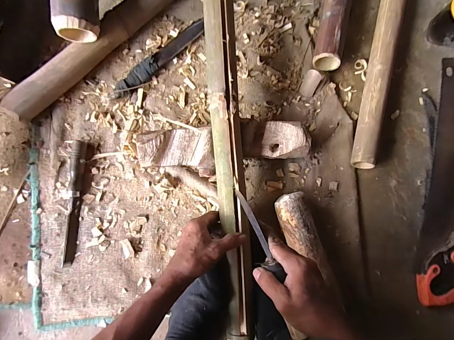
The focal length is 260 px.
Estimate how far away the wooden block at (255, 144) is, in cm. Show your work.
Edge pixels: (137, 160), (310, 139)
Actual size ≈ 34.3 cm
Size in pixels = √((310 - 137)² + (160 - 139)²) = 174 px
Depth = focal length · actual size / size in pixels = 260 · 34.3 / 174 = 51.3 cm
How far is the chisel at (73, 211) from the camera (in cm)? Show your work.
Edge pixels: (80, 140), (69, 266)
Actual size ≈ 24.8 cm
Size in pixels = √((80 - 69)² + (266 - 140)²) = 126 px
Depth = focal length · actual size / size in pixels = 260 · 24.8 / 126 = 51.2 cm
